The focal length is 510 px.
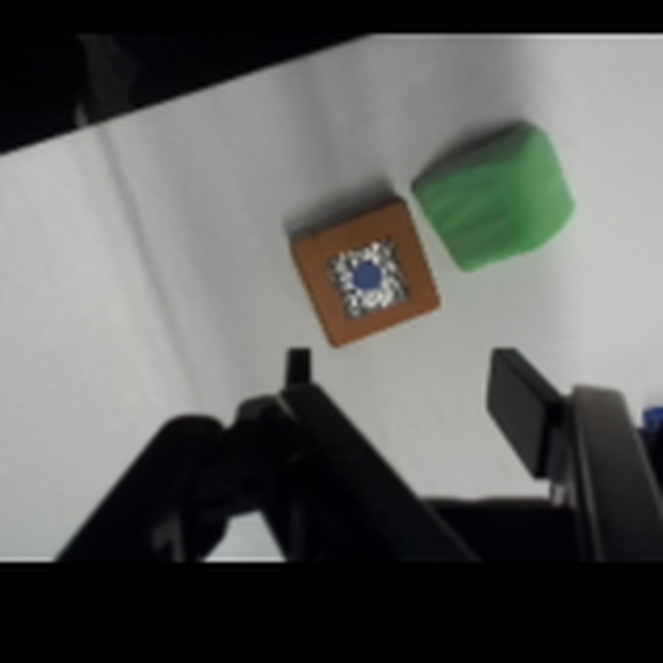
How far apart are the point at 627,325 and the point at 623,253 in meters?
0.06

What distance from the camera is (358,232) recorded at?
0.36 m

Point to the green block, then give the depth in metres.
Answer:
(493, 195), 0.358 metres

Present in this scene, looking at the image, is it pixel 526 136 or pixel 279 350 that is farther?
pixel 279 350

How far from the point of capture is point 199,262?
1.307 ft

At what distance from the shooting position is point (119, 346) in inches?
16.39

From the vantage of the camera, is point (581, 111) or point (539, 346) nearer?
point (581, 111)

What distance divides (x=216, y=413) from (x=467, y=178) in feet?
0.92

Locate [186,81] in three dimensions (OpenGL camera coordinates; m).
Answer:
(-0.300, 0.519, -1.011)

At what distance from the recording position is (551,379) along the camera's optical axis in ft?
1.49

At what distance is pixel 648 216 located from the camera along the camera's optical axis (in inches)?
16.31

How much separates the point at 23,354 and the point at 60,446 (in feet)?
0.29

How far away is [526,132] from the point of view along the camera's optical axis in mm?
364

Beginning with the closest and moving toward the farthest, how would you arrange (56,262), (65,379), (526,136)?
(526,136) < (56,262) < (65,379)

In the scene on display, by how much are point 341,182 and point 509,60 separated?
14.9 centimetres

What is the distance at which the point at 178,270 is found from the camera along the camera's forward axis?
0.40 metres

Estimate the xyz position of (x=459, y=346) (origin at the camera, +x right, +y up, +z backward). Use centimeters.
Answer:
(10.8, -1.2, -43.8)

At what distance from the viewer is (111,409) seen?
43.4 cm
